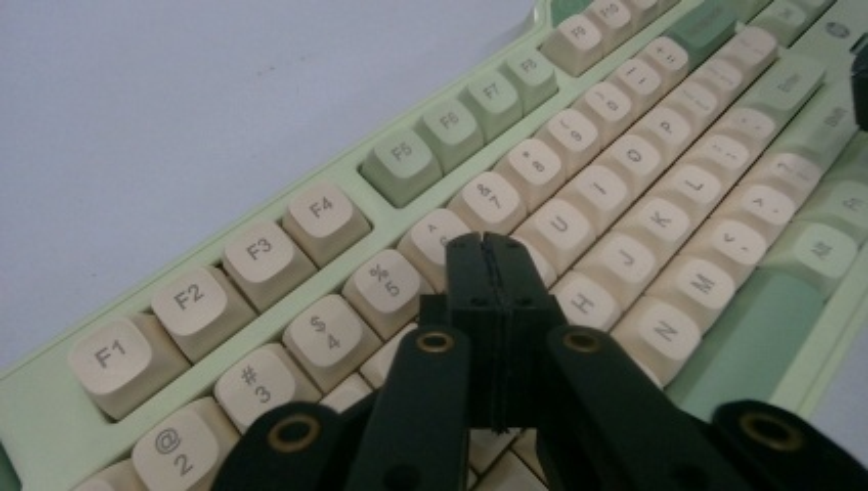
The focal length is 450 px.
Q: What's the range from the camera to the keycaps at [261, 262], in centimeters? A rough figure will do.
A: 11 centimeters
